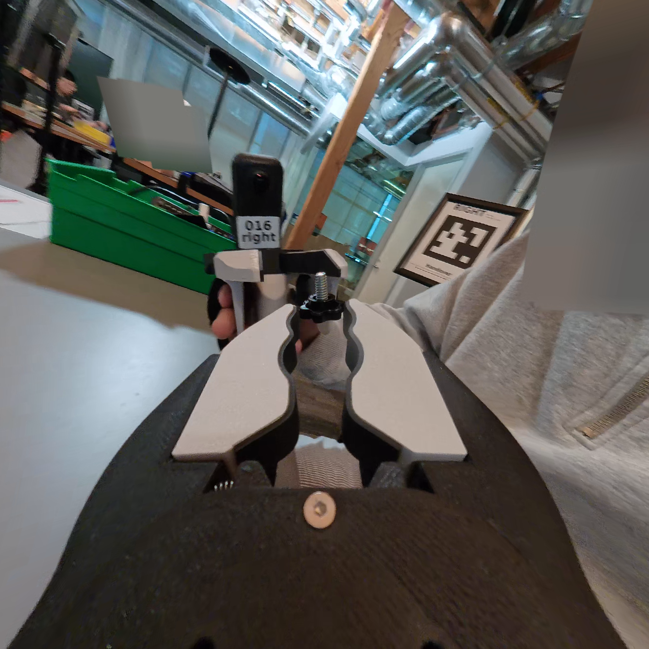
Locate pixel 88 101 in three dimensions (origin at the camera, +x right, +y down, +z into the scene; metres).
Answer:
(-3.611, -3.409, 4.170)

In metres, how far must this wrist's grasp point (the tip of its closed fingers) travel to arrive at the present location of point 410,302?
0.307

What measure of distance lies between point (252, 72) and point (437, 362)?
20.914ft

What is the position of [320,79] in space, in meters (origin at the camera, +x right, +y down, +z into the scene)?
(-0.054, -3.380, 3.759)

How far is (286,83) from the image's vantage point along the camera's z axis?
4.283 meters

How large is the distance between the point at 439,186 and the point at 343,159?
4.546ft

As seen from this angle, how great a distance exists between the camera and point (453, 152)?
3.125 meters

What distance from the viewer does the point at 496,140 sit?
2723 millimetres

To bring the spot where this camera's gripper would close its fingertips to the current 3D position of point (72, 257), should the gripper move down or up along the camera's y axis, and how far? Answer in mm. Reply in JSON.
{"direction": "up", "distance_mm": 80}

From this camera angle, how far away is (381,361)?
0.294 ft

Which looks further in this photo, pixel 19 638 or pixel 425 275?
pixel 425 275

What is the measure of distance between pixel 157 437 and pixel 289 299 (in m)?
0.180

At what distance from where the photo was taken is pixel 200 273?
0.439 meters

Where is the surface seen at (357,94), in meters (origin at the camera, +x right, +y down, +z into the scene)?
(0.298, -2.099, 2.488)

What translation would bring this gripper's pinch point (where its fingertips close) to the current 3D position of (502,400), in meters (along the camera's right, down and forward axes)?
(0.169, 0.081, 0.112)

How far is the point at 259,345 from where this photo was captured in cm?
9.7

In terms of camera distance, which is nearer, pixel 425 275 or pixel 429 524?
pixel 429 524

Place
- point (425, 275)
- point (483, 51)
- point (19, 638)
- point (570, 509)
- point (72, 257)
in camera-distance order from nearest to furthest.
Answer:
point (19, 638) < point (570, 509) < point (72, 257) < point (425, 275) < point (483, 51)

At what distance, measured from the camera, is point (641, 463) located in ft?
0.542

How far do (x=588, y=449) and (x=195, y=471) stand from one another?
25.9 centimetres

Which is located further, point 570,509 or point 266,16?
point 266,16

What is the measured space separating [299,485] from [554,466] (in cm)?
18.6

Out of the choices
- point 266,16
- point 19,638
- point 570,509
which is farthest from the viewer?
point 266,16

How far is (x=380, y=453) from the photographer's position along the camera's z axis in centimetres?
6.7

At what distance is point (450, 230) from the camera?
841mm

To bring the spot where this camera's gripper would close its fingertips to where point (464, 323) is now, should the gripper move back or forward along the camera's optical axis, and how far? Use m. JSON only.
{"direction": "forward", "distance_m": 0.183}

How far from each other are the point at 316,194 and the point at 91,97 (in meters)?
4.380
